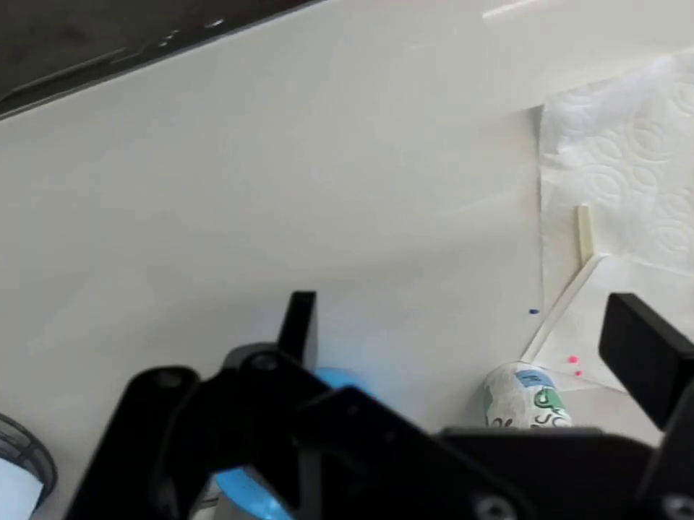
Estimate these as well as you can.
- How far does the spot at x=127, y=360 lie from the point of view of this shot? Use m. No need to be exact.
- Roughly 0.50 m.
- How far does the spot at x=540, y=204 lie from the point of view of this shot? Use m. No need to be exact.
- Roughly 0.39 m.
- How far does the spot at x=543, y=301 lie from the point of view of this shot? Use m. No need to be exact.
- Roughly 0.43 m.
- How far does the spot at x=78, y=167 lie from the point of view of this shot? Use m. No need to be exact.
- Roughly 0.40 m.
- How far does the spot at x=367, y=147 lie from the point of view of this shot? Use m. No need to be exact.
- Roughly 0.37 m.
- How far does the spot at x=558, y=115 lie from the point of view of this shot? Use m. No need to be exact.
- Roughly 0.35 m.
